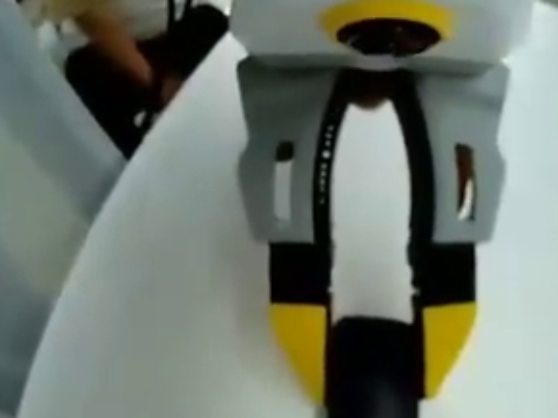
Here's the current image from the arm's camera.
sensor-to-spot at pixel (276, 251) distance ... 144 millimeters
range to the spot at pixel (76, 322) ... 195 millimeters
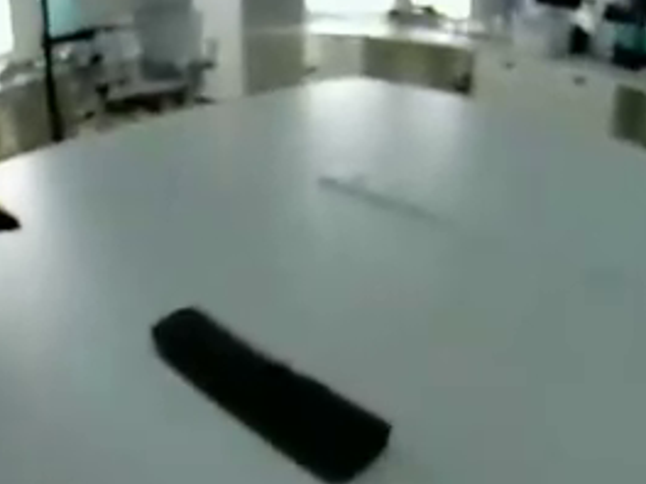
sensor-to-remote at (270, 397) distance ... 242 millimeters
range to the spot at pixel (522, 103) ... 2503 millimeters
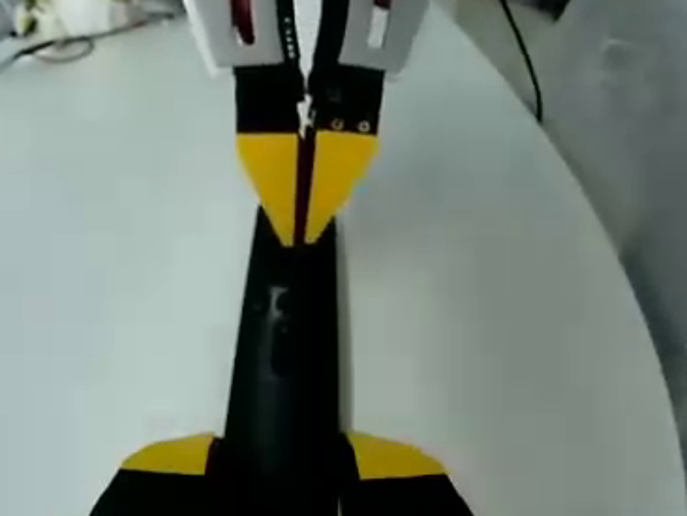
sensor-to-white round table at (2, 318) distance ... 149 millimeters
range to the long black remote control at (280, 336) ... 138 millimeters
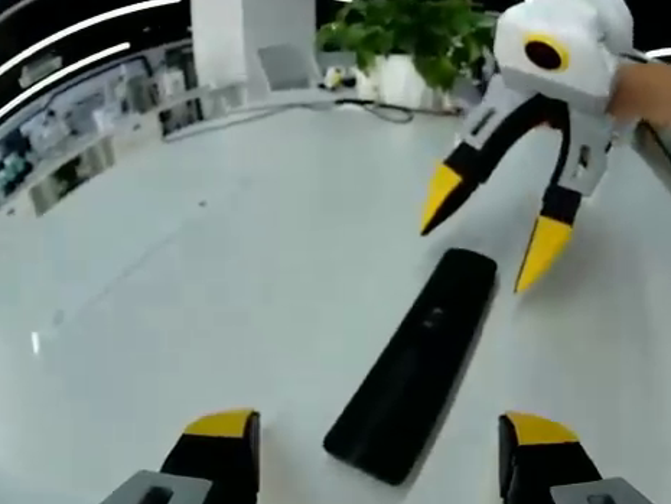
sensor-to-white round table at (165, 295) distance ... 215 millimeters
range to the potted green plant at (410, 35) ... 463 millimeters
